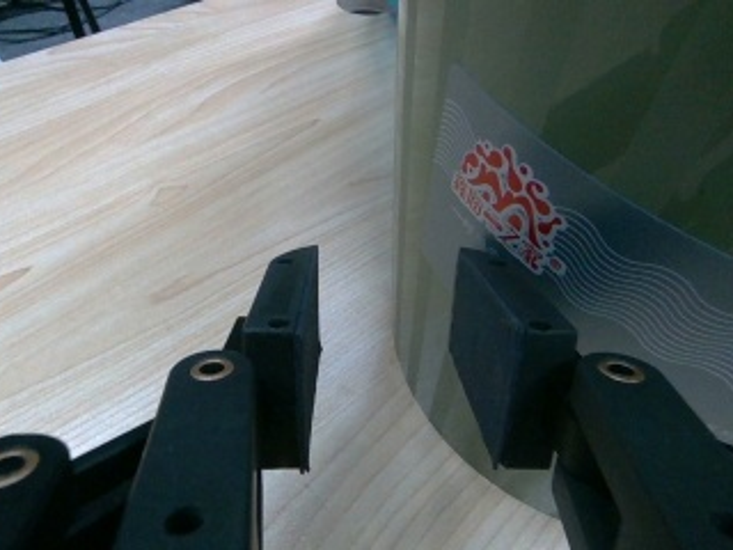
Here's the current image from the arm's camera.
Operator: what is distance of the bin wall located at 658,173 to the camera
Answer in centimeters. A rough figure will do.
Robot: 9 cm
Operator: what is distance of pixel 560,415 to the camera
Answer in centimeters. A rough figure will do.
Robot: 8 cm
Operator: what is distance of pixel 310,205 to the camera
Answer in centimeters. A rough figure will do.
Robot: 25 cm
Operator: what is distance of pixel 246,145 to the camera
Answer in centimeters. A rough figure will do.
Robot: 28 cm
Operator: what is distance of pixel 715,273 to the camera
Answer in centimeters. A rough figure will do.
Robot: 8 cm
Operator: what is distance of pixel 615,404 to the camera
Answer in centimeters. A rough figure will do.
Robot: 7 cm
